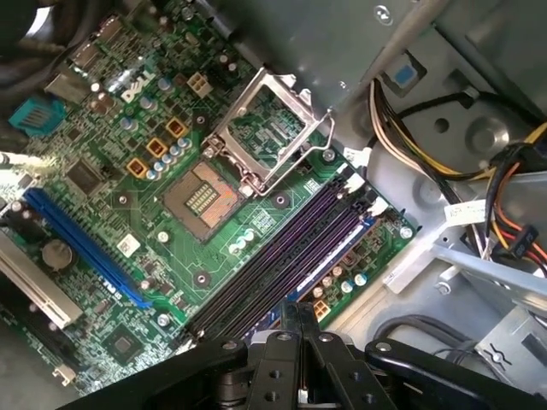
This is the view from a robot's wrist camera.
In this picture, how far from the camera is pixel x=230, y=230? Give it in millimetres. 225 millimetres
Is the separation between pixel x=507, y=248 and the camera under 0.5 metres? yep
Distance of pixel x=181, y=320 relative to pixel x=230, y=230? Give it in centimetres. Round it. 7 centimetres
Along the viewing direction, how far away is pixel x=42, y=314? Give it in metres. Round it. 0.22 metres
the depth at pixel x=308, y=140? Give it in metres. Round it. 0.22 metres
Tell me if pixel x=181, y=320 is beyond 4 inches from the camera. yep
